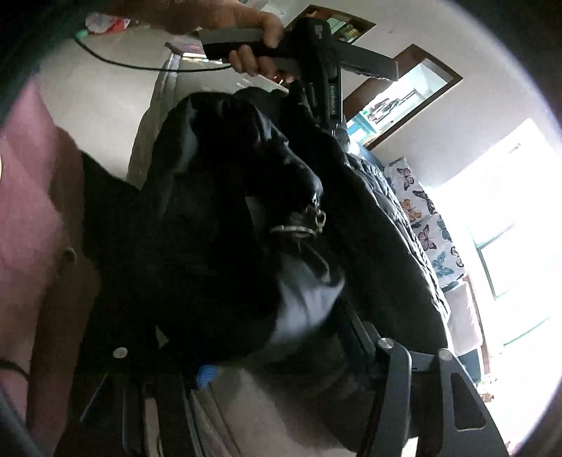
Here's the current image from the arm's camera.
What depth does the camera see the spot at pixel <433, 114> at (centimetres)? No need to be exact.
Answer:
~149 cm.
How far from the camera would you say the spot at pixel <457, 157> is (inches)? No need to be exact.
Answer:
~55 in.
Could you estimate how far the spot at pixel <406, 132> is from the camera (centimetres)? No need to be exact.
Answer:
~173 cm.
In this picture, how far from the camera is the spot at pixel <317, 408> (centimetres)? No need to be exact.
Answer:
~10 cm.
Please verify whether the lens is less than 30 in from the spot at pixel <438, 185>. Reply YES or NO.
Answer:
NO.
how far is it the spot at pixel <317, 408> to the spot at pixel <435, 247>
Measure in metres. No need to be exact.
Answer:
~1.73 m.
